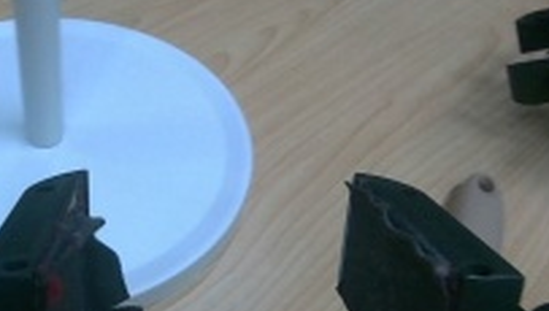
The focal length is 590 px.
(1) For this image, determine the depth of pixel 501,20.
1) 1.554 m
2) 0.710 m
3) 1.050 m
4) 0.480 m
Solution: 4
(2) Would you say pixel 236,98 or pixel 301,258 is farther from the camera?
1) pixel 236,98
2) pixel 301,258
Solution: 1
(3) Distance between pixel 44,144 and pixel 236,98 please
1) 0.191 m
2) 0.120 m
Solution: 2
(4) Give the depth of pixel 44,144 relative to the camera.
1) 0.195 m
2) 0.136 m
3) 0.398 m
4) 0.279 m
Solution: 4
